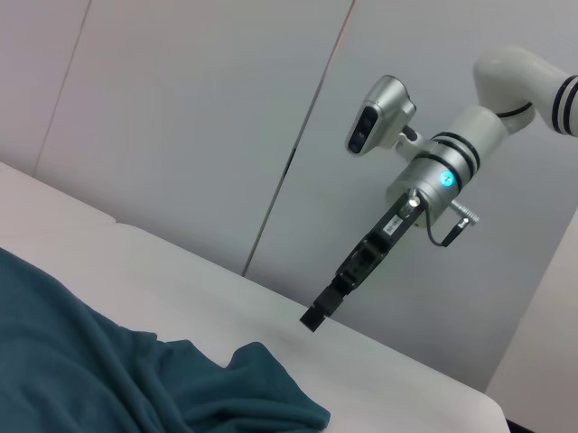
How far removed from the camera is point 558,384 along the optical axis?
77.05 inches

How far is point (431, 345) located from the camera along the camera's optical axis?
783 mm

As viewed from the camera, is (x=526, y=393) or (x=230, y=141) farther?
(x=526, y=393)

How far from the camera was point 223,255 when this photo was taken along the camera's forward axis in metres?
0.852

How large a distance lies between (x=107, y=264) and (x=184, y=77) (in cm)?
34.2

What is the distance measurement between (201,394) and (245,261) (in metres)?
0.433

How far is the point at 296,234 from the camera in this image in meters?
0.824

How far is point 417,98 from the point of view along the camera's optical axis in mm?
776

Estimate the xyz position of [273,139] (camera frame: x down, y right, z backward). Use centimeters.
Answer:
(-12.2, -1.5, -82.5)

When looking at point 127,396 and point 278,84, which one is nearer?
point 127,396

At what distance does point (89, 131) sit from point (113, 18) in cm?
17.9

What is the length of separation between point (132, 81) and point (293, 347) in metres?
0.501

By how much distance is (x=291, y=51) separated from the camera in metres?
0.810

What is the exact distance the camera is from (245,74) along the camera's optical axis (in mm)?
827

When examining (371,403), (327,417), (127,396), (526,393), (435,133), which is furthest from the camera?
(526,393)

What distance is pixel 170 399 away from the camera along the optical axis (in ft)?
1.316

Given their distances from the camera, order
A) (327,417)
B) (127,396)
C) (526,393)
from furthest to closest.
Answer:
1. (526,393)
2. (327,417)
3. (127,396)

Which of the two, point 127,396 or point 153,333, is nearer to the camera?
point 127,396

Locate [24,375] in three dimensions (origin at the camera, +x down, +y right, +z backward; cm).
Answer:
(10.5, -17.4, -37.4)

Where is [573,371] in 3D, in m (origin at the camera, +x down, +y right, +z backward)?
(0.528, 1.013, -1.942)

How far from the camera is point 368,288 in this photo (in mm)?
802

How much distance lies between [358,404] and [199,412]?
0.206 metres

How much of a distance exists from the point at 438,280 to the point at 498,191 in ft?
0.483
